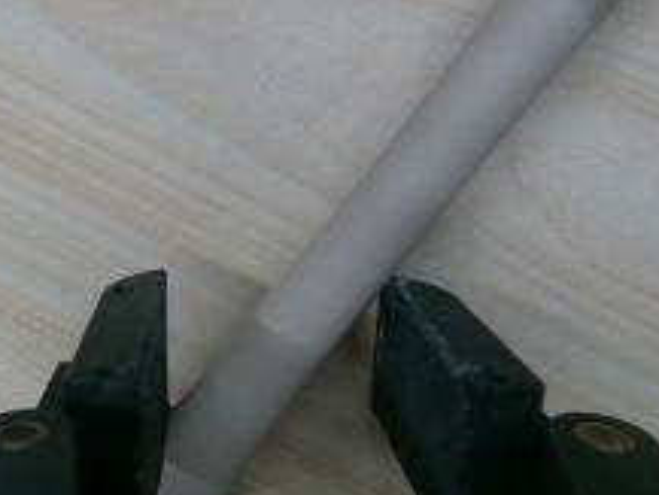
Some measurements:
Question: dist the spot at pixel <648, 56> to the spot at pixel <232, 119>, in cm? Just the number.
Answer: 7.4

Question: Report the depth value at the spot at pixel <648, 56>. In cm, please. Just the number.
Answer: 12.8

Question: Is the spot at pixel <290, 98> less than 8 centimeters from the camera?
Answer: No

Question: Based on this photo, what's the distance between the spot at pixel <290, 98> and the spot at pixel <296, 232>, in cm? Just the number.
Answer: 2.5

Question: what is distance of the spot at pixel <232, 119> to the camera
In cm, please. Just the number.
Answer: 12.1

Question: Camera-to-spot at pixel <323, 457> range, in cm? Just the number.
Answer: 11.4

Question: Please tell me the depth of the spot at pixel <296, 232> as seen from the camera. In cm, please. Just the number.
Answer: 11.9

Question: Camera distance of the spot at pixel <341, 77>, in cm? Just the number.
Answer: 12.4

